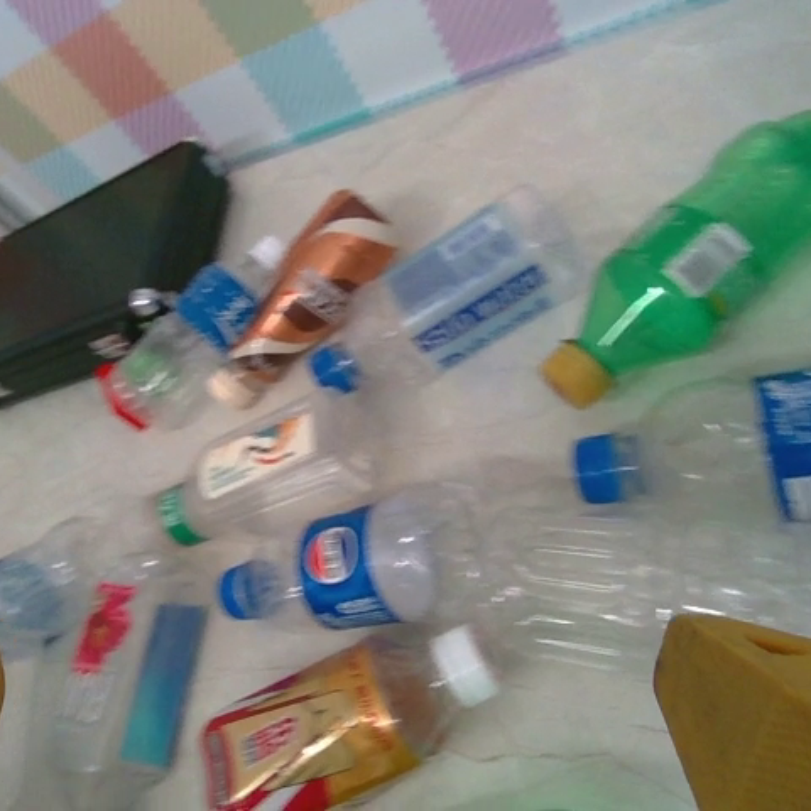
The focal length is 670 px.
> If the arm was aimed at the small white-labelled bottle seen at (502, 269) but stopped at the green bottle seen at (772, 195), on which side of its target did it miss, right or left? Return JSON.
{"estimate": "right"}
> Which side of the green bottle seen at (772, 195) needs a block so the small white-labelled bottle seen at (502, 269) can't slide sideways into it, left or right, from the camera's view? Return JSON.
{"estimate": "left"}
